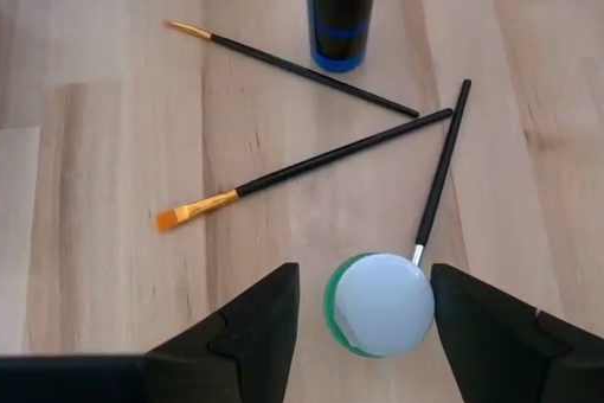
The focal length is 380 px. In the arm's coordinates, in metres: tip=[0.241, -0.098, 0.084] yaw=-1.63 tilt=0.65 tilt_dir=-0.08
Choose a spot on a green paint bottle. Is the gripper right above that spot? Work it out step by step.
Green paint bottle: pixel (383, 305)
Going straight down, the gripper lands at: (367, 283)
Offset right in the image ≈ 0.002 m
Offset up in the image ≈ -0.007 m
Image right, in the arm's axes = (cos(yaw), sin(yaw)) = (cos(-1.63), sin(-1.63)) = (-0.059, -0.998)
Image up, in the arm's axes = (-sin(yaw), cos(yaw)) = (0.998, -0.059)
Move = offset right × image right + offset up × image up = 0.002 × (-0.059, -0.998) + (-0.007) × (0.998, -0.059) = (-0.007, -0.002) m
New position = tip + move = (0.241, -0.098) + (-0.007, -0.002) = (0.234, -0.100) m
Length of the move = √((-0.007)² + (-0.002)²) = 0.007 m
Lined up (within 0.02 m)? 0.007 < 0.02, so yes
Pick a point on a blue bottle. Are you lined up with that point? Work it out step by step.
Blue bottle: pixel (341, 29)
Going straight down, the gripper lands at: (367, 283)
Offset right in the image ≈ -0.005 m
Offset up in the image ≈ 0.130 m
Image right, in the arm's axes = (cos(yaw), sin(yaw)) = (cos(-1.63), sin(-1.63)) = (-0.059, -0.998)
Image up, in the arm's axes = (-sin(yaw), cos(yaw)) = (0.998, -0.059)
Move = offset right × image right + offset up × image up = -0.005 × (-0.059, -0.998) + 0.130 × (0.998, -0.059) = (0.130, -0.003) m
New position = tip + move = (0.241, -0.098) + (0.130, -0.003) = (0.371, -0.101) m
Length of the move = √(0.130² + (-0.003)²) = 0.130 m
Lined up (within 0.02 m)? 0.130 ≥ 0.02, so no
